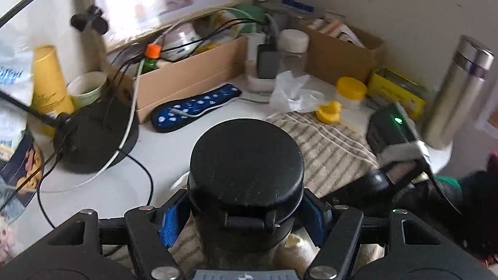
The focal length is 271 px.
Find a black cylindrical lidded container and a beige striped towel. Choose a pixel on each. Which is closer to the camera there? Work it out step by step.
Black cylindrical lidded container: at (245, 163), depth ~ 11.3 cm
Beige striped towel: at (333, 141), depth ~ 45.3 cm
Comparison: 11.3 < 45.3
Answer: black cylindrical lidded container
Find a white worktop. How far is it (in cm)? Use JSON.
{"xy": [161, 145], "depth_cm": 42.6}
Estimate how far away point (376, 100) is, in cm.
54.9
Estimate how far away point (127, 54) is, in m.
0.497
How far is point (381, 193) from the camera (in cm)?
21.1
